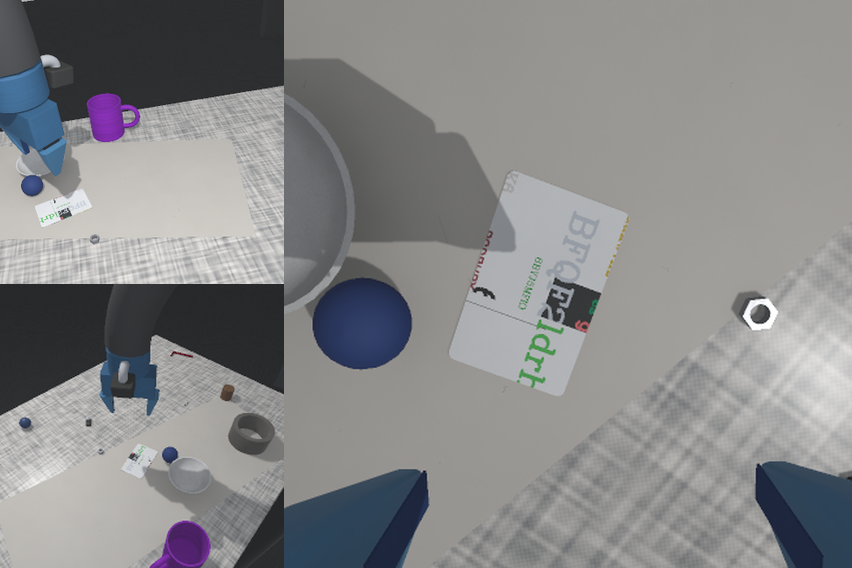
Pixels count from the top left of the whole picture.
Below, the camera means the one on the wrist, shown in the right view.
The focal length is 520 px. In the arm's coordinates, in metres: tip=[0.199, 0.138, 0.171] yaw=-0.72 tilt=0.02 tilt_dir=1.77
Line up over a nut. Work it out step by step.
Nut: at (765, 320)
Spot straight below the gripper: (592, 343)
Error right in the picture ≈ 0.074 m
Error up in the picture ≈ 0.010 m
Picture right, in the arm's axes = (cos(yaw), sin(yaw)) = (cos(-0.72), sin(-0.72)) = (0.752, -0.659)
Picture up, in the arm's axes = (-sin(yaw), cos(yaw)) = (0.659, 0.752)
Move = error right × picture right + error up × picture up = 0.074 × (0.752, -0.659) + 0.010 × (0.659, 0.752) = (0.062, -0.041) m
New position = tip + move = (0.199, 0.138) + (0.062, -0.041) = (0.261, 0.097) m
Length of the move = √(0.062² + (-0.041)²) = 0.074 m
Lined up before moving (within 0.02 m)? 0.074 ≥ 0.02, so no
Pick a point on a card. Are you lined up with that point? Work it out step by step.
Card: at (538, 284)
Spot straight below the gripper: (592, 343)
Error right in the picture ≈ -0.024 m
Error up in the picture ≈ 0.027 m
Picture right, in the arm's axes = (cos(yaw), sin(yaw)) = (cos(-0.72), sin(-0.72)) = (0.752, -0.659)
Picture up, in the arm's axes = (-sin(yaw), cos(yaw)) = (0.659, 0.752)
Move = error right × picture right + error up × picture up = -0.024 × (0.752, -0.659) + 0.027 × (0.659, 0.752) = (0.000, 0.036) m
New position = tip + move = (0.199, 0.138) + (0.000, 0.036) = (0.199, 0.174) m
Length of the move = √(0.000² + 0.036²) = 0.036 m
Lined up (within 0.02 m)? 0.036 ≥ 0.02, so no
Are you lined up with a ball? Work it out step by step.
Ball: at (362, 323)
Spot straight below the gripper: (592, 343)
Error right in the picture ≈ -0.085 m
Error up in the picture ≈ 0.018 m
Picture right, in the arm's axes = (cos(yaw), sin(yaw)) = (cos(-0.72), sin(-0.72)) = (0.752, -0.659)
Picture up, in the arm's axes = (-sin(yaw), cos(yaw)) = (0.659, 0.752)
Move = error right × picture right + error up × picture up = -0.085 × (0.752, -0.659) + 0.018 × (0.659, 0.752) = (-0.052, 0.070) m
New position = tip + move = (0.199, 0.138) + (-0.052, 0.070) = (0.147, 0.208) m
Length of the move = √((-0.052)² + 0.070²) = 0.087 m
Lined up (within 0.02 m)? 0.087 ≥ 0.02, so no
